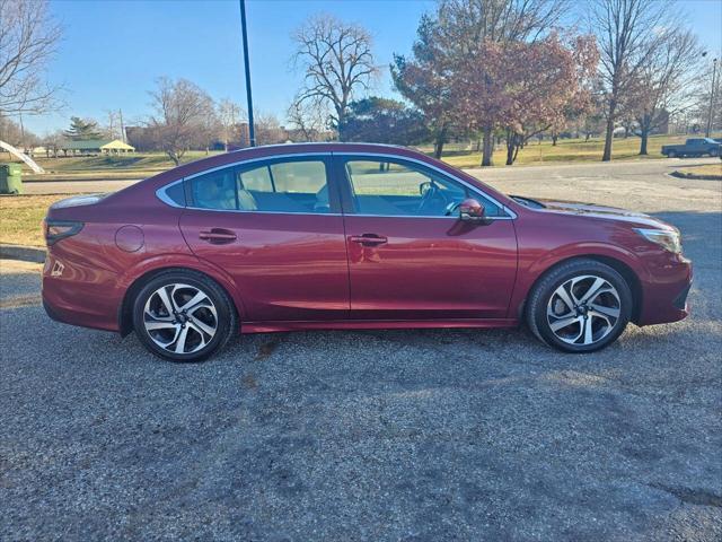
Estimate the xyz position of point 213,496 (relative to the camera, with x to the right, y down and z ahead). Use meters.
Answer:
(-0.69, 1.05, 2.27)

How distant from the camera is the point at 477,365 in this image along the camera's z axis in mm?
3555

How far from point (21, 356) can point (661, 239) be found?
5069 millimetres

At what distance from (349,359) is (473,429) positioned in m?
1.20

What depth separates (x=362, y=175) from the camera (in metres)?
3.74

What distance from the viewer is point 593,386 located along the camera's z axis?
323 centimetres

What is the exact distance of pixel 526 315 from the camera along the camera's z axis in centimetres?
375

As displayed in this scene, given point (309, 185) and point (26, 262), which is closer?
point (309, 185)

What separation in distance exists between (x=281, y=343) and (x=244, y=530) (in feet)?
6.69

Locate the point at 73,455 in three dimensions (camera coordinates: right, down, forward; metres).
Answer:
(-1.52, 0.98, 2.58)

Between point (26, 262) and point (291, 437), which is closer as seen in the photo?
point (291, 437)

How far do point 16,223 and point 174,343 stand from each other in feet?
27.4

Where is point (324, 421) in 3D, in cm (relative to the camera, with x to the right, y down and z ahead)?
(-22, 89, 286)

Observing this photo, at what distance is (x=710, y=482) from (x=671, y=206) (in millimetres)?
11849

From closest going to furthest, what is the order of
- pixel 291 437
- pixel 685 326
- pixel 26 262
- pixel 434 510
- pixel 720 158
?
pixel 434 510 → pixel 291 437 → pixel 685 326 → pixel 26 262 → pixel 720 158

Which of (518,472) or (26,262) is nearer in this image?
(518,472)

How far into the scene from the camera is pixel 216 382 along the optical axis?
3.37 m

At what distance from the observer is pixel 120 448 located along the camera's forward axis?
2.63 metres

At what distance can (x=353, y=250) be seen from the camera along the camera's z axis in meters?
3.51

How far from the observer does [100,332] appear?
4352 millimetres

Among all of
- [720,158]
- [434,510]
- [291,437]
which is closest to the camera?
[434,510]

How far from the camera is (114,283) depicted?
3.51 metres

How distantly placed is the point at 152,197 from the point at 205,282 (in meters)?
0.74
